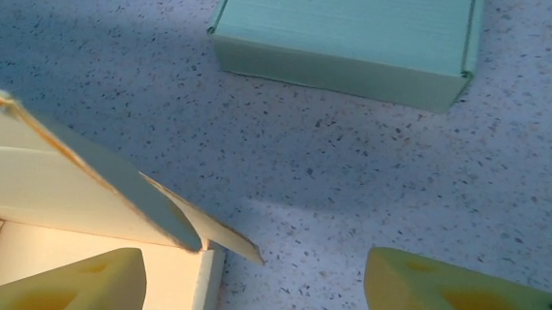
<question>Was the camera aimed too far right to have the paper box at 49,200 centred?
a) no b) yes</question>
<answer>b</answer>
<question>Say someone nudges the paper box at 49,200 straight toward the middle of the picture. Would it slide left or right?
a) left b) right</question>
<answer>b</answer>
